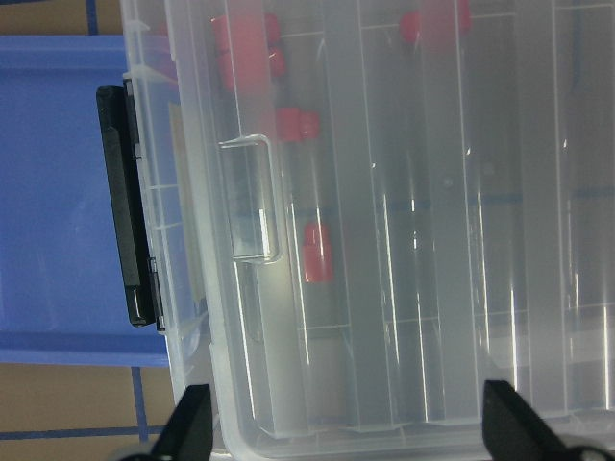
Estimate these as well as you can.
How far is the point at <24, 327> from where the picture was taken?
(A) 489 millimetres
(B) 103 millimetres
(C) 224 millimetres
(A) 489 millimetres
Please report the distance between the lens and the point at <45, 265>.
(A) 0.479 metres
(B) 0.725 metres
(A) 0.479 metres
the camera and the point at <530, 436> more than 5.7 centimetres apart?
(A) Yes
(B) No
(A) Yes
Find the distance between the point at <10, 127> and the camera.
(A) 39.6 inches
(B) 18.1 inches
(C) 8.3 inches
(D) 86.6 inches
(B) 18.1 inches
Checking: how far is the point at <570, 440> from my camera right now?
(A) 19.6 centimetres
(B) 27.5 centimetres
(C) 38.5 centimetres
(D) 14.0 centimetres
(B) 27.5 centimetres
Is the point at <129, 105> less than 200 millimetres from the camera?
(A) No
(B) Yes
(A) No
